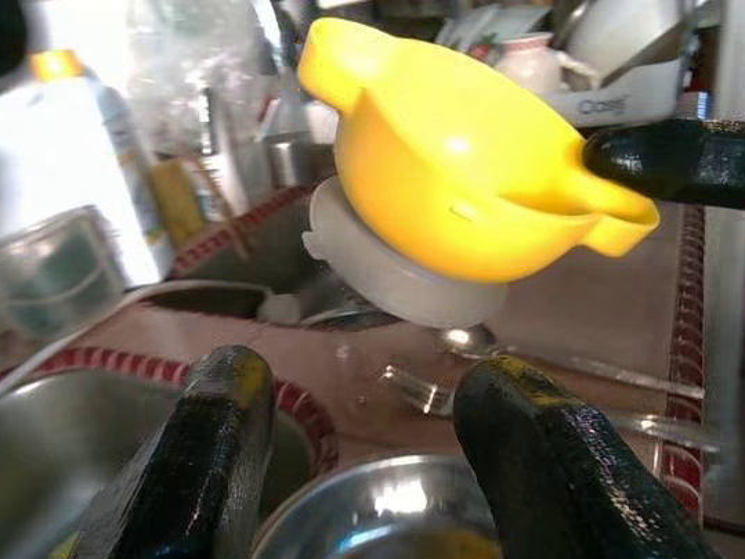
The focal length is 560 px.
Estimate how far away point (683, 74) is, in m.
0.600
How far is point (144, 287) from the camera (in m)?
0.578
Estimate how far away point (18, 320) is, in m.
0.481
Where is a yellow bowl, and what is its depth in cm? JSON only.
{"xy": [513, 211], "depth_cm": 16.6}
